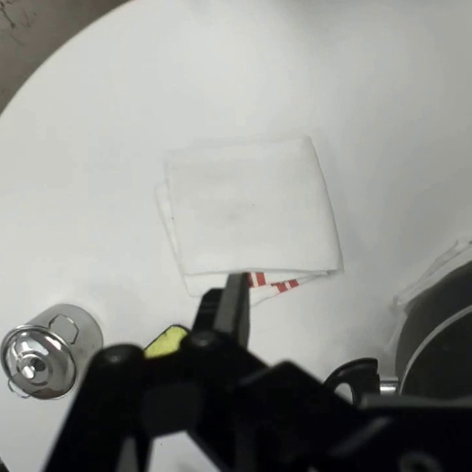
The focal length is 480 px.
Input: What's the white towel at [242, 195]'s width? Measure in centimeters.
Output: About 18.6 centimeters
